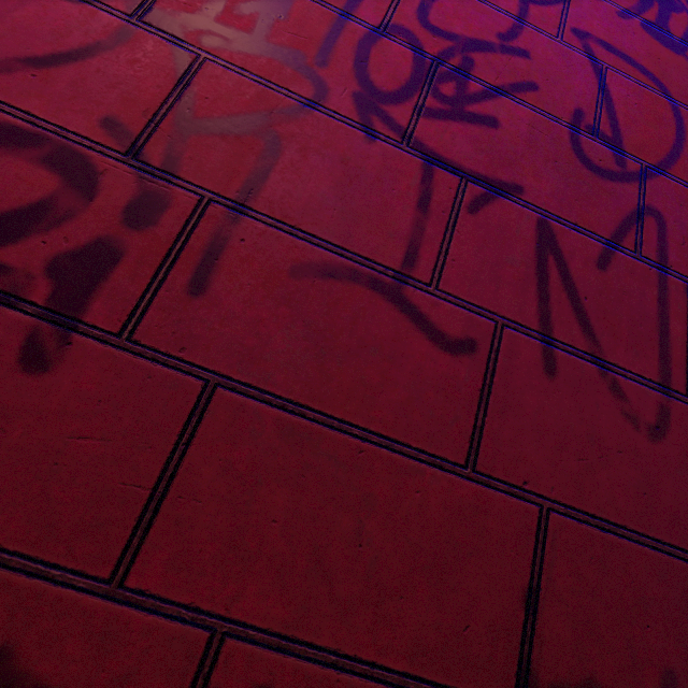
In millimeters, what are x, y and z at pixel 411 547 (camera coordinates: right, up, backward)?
(174, -527, -891)

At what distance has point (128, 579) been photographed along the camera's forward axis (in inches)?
29.8

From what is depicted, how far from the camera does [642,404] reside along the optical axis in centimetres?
116

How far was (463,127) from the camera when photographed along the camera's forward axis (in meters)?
1.33

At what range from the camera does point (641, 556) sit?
1.01 m

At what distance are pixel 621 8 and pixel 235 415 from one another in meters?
2.75

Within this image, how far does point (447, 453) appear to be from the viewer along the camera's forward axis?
98 centimetres

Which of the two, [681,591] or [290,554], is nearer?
[290,554]

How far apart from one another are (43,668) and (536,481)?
1.24 m

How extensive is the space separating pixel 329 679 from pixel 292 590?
20 centimetres

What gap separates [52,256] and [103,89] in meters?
0.58

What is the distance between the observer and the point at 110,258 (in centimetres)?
93

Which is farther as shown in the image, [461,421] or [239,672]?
[461,421]

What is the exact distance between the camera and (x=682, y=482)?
43.6 inches

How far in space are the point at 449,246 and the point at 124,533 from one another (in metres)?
1.21

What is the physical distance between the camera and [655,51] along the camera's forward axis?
1.75 metres

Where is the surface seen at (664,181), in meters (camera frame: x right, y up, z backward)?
(1.39, 0.71, -1.49)

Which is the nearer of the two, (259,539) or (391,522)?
(259,539)

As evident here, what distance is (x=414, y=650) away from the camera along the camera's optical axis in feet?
2.72

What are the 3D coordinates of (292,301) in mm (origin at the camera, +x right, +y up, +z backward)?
(-149, 124, -1003)

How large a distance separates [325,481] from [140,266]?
764 mm
